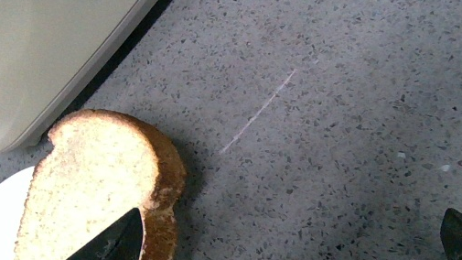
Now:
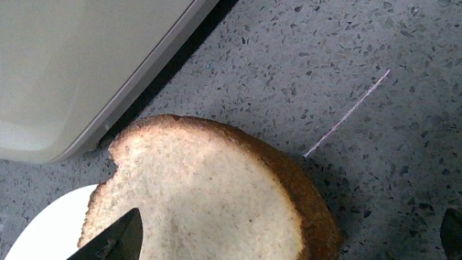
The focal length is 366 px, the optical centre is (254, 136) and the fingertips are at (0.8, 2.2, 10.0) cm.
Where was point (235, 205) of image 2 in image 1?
[127, 159]
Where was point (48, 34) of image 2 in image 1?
[2, 57]
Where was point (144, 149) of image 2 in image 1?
[73, 132]
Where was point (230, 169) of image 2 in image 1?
[124, 138]
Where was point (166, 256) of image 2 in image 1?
[86, 199]
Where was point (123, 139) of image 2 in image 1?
[58, 127]
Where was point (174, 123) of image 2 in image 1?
[92, 114]
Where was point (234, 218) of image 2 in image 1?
[126, 166]
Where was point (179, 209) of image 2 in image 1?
[95, 167]
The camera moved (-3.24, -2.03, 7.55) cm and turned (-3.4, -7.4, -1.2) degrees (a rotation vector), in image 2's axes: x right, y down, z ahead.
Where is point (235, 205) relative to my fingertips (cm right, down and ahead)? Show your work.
In image 1: (127, 159)
Lens distortion: small
With the camera's turn undone = (127, 159) rotated by (3.4, 7.4, 1.2) degrees = (178, 135)
Disparity in y = 135 - 205 = -70 px
Pixels from centre = 135 - 136 = -1 px
Depth = (focal length · move down - pixels from centre · move ahead) / disparity = (366 · (-2.03) - (-1) · 7.55) / (-70) = (-742.98 - (-7.55)) / (-70) = -735.43 / (-70) = 10.5 cm
Right of the camera = (x - centre x) · depth / focal length = (235 - 254) · 10.5 / 366 = -0.5 cm
Down from the camera = (y - centre y) · depth / focal length = (205 - 136) · 10.5 / 366 = 2.0 cm
From the fingertips = (right, down, depth) - fingertips = (-0.5, 2.0, 10.5) - (0.8, 2.2, 10.0) = (-1.3, -0.2, 0.5) cm
Would the fingertips close on that exact spot? maybe
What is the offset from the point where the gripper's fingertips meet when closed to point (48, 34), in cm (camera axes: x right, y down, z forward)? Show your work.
In image 1: (2, 57)
Lens distortion: small, but the point shifts too little to triangulate reliably
Estimated depth ≈ 13.0 cm
Right of the camera = (x - centre x) · depth / focal length = (48 - 254) · 13.0 / 366 = -7.3 cm
Down from the camera = (y - centre y) · depth / focal length = (34 - 136) · 13.0 / 366 = -3.6 cm
From the fingertips = (right, down, depth) - fingertips = (-7.3, -3.6, 13.0) - (0.8, 2.2, 10.0) = (-8.1, -5.8, 3.0) cm
Would the fingertips close on that exact spot? no
